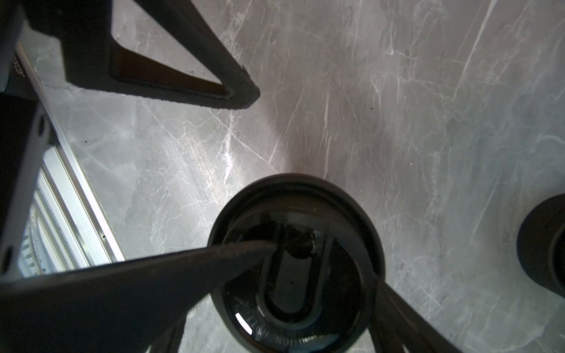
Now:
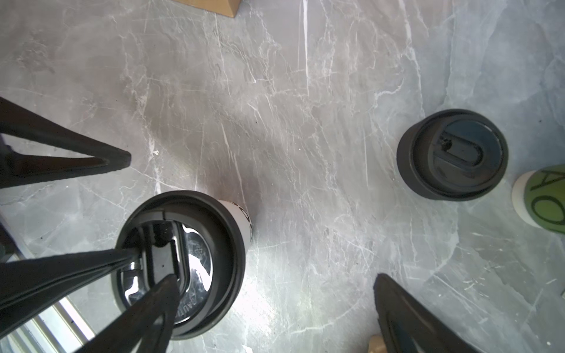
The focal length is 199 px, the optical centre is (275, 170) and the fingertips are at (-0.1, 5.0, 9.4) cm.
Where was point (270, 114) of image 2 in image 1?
[393, 106]
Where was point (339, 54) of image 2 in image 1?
[520, 60]
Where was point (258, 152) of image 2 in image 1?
[360, 147]
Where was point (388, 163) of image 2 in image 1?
[510, 224]
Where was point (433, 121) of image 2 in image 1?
out of view
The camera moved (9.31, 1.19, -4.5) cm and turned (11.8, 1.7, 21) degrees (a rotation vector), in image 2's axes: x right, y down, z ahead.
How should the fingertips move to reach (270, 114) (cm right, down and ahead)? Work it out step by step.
In image 1: (393, 106)
Lens distortion: small
Corrected for the turn = (393, 106) rotated by (-11.8, -1.7, -21) degrees = (357, 115)
Parallax in x = 357 − 270 = 87 px
Pixels from centre = 357 − 275 = 82 px
Depth = (focal length × move right − pixels from centre × move ahead) / parallax = (199 × 9.31 − 82 × (-4.5)) / 87 = (1852.69 − (-369)) / 87 = 2221.69 / 87 = 25.5 cm
Right of the camera ≈ -0.7 cm
Down from the camera ≈ -6.7 cm
Offset = (right, down, depth) − fingertips = (-0.7, -6.7, 25.5) − (-0.1, 5.0, 9.4) = (-0.6, -11.7, 16.1) cm
Between the fingers? no
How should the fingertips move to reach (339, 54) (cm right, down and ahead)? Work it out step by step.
In image 1: (520, 60)
Lens distortion: small
Corrected for the turn = (520, 60) rotated by (-11.8, -1.7, -21) degrees = (439, 45)
Parallax in x = 439 − 339 = 100 px
Pixels from centre = 439 − 275 = 164 px
Depth = (focal length × move right − pixels from centre × move ahead) / parallax = (199 × 9.31 − 164 × (-4.5)) / 100 = (1852.69 − (-738)) / 100 = 2590.69 / 100 = 25.9 cm
Right of the camera ≈ 8.3 cm
Down from the camera ≈ -14.2 cm
Offset = (right, down, depth) − fingertips = (8.3, -14.2, 25.9) − (-0.1, 5.0, 9.4) = (8.4, -19.2, 16.5) cm
Between the fingers? no
